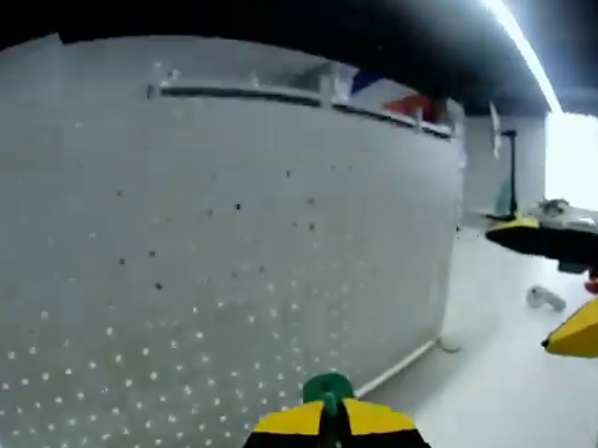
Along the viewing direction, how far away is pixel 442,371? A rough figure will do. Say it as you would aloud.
sixteen inches

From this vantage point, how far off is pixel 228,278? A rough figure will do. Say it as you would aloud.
ten inches

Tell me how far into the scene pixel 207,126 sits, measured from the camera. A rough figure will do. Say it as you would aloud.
nine inches

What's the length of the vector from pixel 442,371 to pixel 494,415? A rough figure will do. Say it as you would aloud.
five inches

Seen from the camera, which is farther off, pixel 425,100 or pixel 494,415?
pixel 425,100

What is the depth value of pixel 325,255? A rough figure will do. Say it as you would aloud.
twelve inches

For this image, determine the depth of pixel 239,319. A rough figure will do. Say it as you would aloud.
ten inches

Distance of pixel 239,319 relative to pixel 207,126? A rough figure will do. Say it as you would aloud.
seven inches

